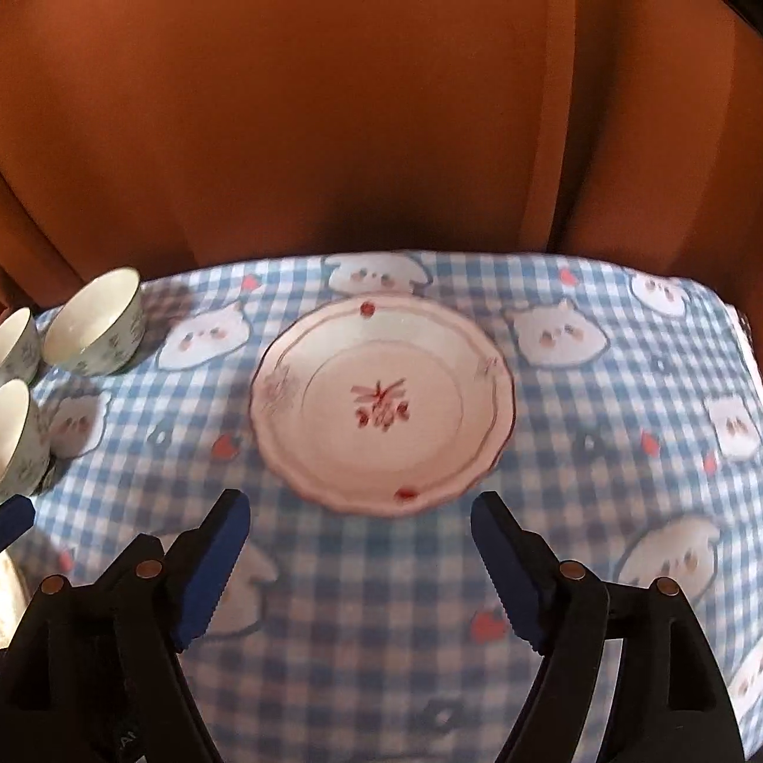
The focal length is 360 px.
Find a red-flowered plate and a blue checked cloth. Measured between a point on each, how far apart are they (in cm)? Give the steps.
Red-flowered plate: at (383, 401), depth ≈ 25.8 cm
Blue checked cloth: at (357, 640), depth ≈ 17.8 cm
Difference across the image ≈ 14.1 cm
Depth difference = 25.8 - 17.8 = 8.0 cm
Total distance = sqrt(difference across the image^2 + depth difference^2) = sqrt(14.1^2 + 8.0^2) = 16.2 cm
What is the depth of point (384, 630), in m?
0.18
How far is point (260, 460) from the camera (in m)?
0.25
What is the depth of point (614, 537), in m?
0.19
